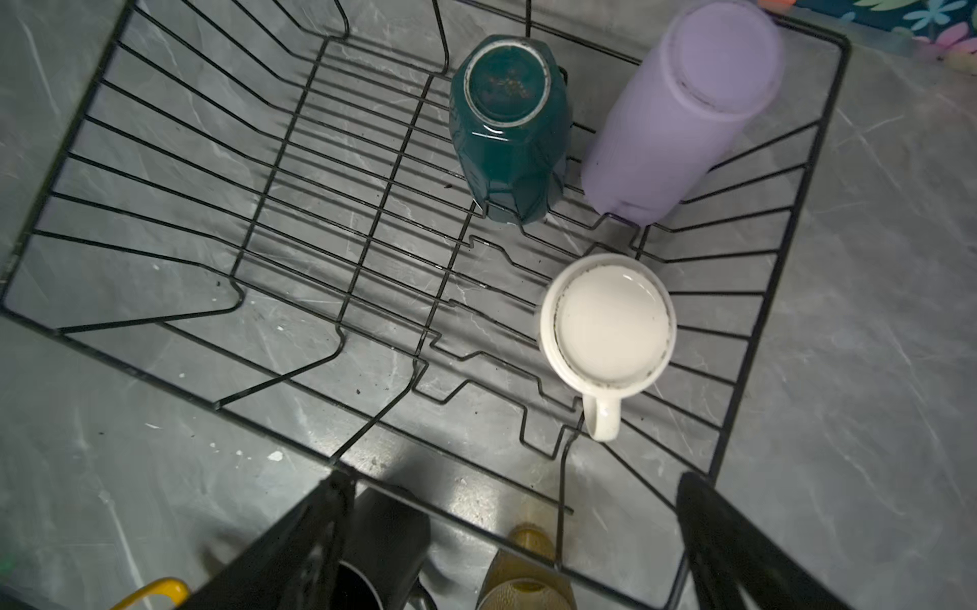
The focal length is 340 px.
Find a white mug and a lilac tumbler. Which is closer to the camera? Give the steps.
White mug: pixel (608, 322), depth ≈ 20.2 cm
Lilac tumbler: pixel (682, 116), depth ≈ 16.8 cm
Comparison: 16.8 < 20.2
Closer: lilac tumbler
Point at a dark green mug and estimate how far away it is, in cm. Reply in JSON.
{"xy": [508, 126], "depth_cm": 18.1}
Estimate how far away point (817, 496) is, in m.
0.290
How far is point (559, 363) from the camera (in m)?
0.202
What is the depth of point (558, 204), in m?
0.318
